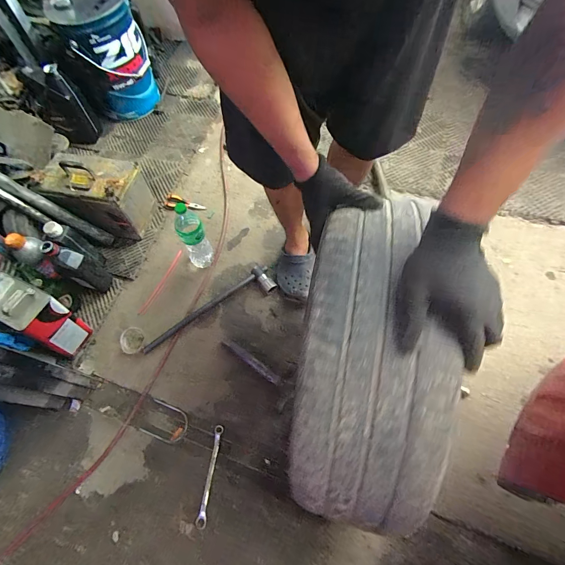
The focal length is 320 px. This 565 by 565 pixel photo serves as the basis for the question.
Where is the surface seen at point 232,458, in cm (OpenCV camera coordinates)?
(-12.9, 44.6, 78.6)

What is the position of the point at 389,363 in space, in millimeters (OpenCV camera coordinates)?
(117, 91, 364)

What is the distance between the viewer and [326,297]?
15.62 inches

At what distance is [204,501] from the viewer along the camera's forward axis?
736mm

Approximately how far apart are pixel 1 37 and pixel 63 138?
42.1 cm

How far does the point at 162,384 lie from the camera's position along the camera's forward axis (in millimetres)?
860

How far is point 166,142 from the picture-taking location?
124.8 centimetres

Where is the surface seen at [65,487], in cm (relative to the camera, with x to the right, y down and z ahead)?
(-53.4, 50.5, 72.5)

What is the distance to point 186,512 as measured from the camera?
0.724 meters

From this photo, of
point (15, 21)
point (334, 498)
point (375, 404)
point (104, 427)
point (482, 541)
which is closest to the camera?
point (375, 404)

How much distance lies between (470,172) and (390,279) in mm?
134

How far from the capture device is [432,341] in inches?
14.20

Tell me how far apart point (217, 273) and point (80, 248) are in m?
0.403

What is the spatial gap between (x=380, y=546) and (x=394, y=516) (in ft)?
1.509

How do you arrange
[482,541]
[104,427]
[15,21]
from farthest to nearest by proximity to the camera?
[15,21] > [104,427] > [482,541]

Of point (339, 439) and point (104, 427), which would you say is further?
point (104, 427)

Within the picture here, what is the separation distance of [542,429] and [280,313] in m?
0.619

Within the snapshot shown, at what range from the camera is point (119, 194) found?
35.19 inches

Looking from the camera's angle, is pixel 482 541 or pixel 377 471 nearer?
pixel 377 471

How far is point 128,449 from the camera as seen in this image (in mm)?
783

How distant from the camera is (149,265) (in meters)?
1.030

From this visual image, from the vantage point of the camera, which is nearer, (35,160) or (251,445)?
(251,445)

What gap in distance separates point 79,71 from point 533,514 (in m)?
1.847
